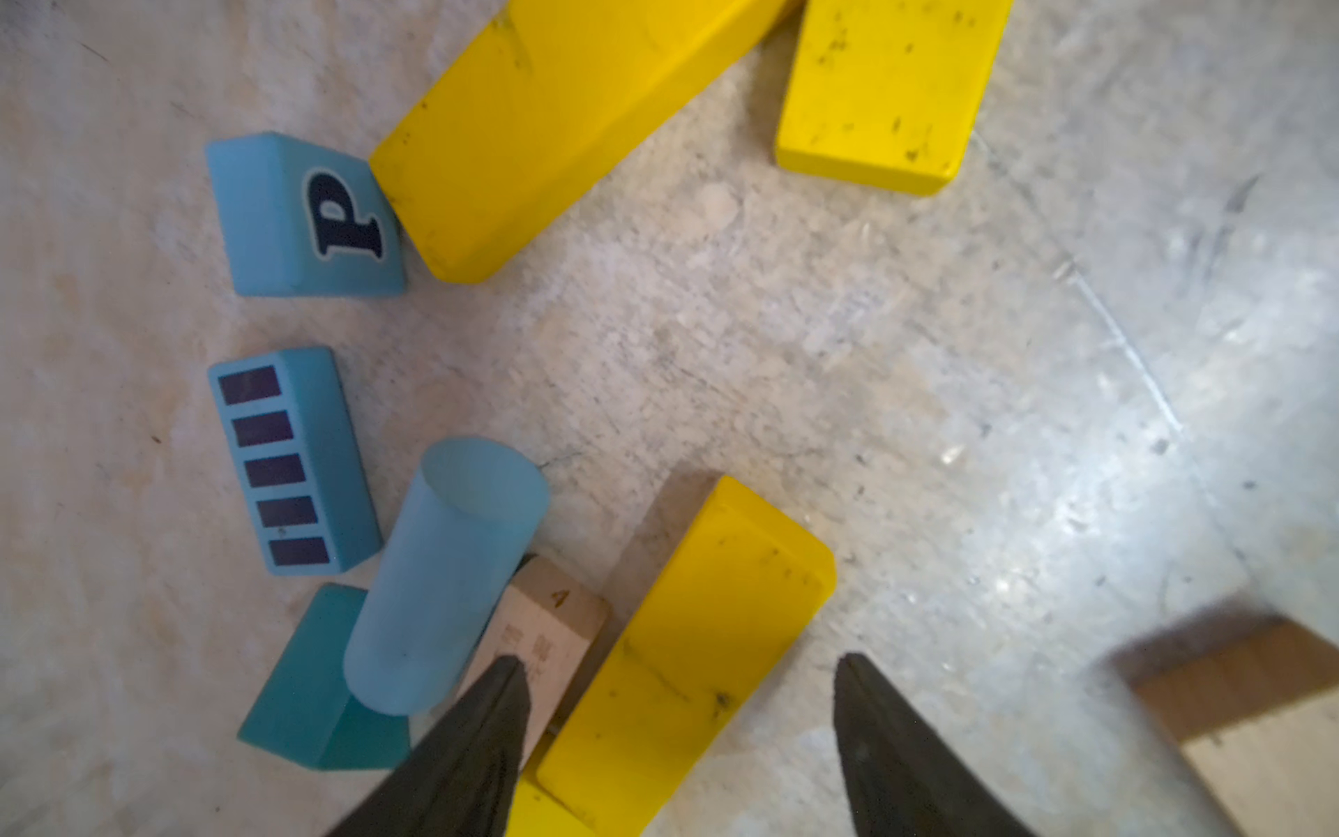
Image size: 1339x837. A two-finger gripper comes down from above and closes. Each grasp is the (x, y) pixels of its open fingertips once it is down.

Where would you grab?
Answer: [[223, 466], [420, 440]]

